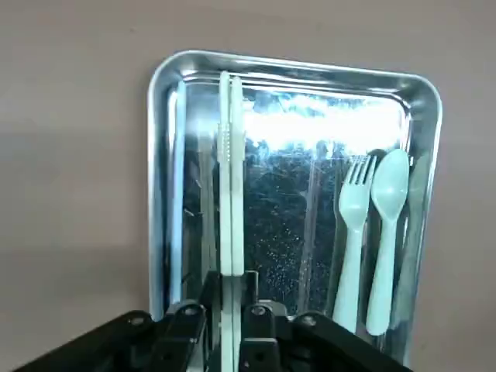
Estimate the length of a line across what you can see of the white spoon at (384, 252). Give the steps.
Real size: about 14.6 cm
Opposite edges: (379, 334), (392, 150)
Apparent size = sqrt((392 - 379)^2 + (334 - 150)^2) = 184 px
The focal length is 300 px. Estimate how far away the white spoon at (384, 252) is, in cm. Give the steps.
Depth = focal length * real size / apparent size = 300 * 14.6 / 184 = 23.8 cm
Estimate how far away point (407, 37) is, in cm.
22.2
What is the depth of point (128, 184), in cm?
19.5
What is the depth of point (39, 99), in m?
0.177
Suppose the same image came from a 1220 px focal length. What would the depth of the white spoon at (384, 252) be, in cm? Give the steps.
Depth = focal length * real size / apparent size = 1220 * 14.6 / 184 = 96.8 cm
